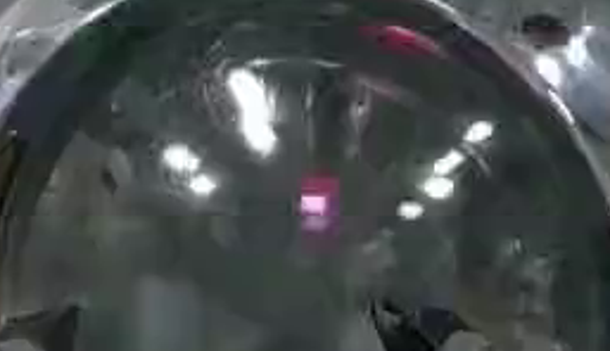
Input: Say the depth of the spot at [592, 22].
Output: 43.4 centimetres
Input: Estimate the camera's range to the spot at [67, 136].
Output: 56.3 centimetres
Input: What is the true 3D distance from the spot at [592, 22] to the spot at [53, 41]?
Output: 33.6 centimetres
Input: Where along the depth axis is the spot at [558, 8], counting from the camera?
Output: 43.9 centimetres
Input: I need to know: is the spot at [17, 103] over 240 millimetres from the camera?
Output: yes
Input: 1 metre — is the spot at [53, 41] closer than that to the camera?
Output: yes
